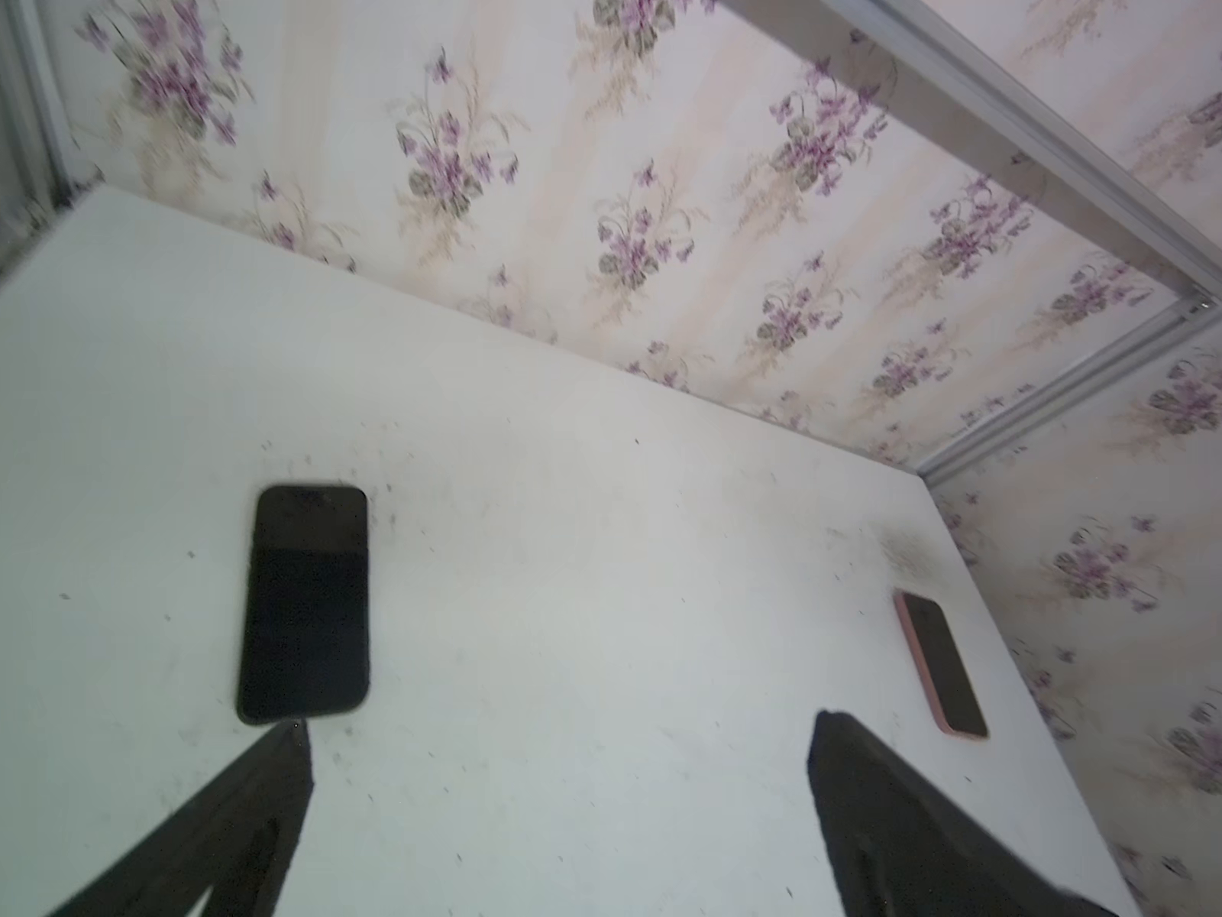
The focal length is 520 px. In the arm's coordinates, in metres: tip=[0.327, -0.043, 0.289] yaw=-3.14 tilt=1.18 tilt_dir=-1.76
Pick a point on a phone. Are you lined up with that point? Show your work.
Phone: at (308, 641)
Going straight down, the gripper lands at: (353, 848)
Gap right in the picture: about -0.053 m
Gap up in the picture: about 0.100 m
Picture right, in the arm's axes = (cos(yaw), sin(yaw)) = (cos(-3.14), sin(-3.14)) = (-1.000, -0.002)
Picture up, in the arm's axes = (-sin(yaw), cos(yaw)) = (0.002, -1.000)
Move = gap right * picture right + gap up * picture up = -0.053 * (-1.000, -0.002) + 0.100 * (0.002, -1.000) = (0.053, -0.100) m
Target = tip + move = (0.327, -0.043) + (0.053, -0.100) = (0.380, -0.143) m
Distance to move = sqrt(0.053^2 + (-0.100)^2) = 0.113 m
Lined up (within 0.02 m)? 0.113 >= 0.02, so no
